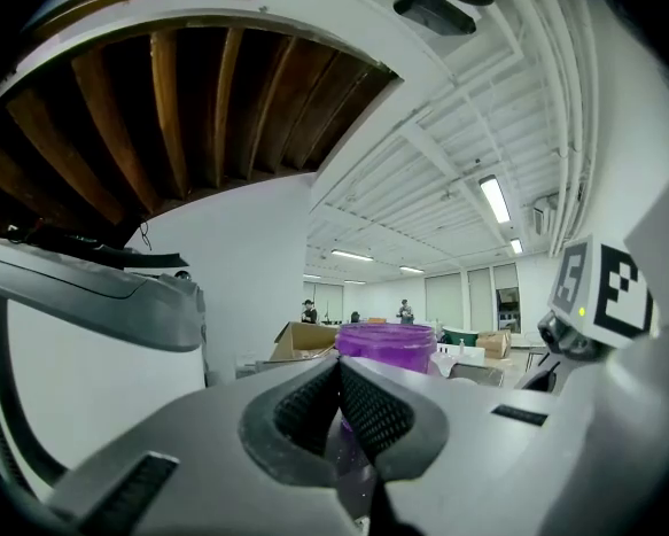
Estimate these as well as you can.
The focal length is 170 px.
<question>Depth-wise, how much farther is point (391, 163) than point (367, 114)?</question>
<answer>0.69 m</answer>
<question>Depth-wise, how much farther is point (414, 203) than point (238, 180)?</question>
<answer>1.10 m</answer>
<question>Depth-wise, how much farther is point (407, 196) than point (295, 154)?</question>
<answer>0.84 m</answer>
